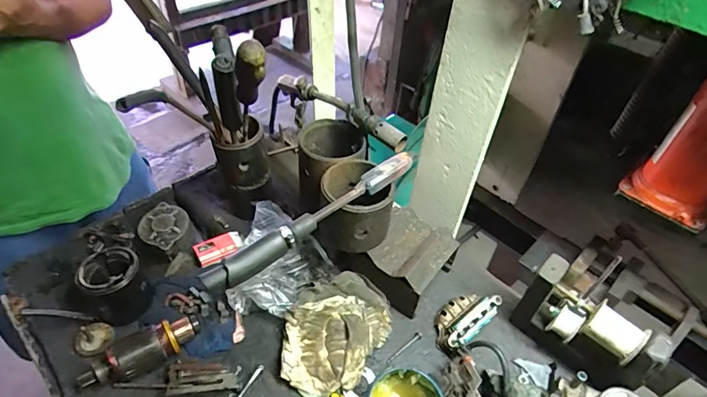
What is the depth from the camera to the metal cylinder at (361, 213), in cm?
54.2
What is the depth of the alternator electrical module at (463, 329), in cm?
63.4
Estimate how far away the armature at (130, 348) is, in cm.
58.1
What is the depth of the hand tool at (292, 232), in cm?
47.0
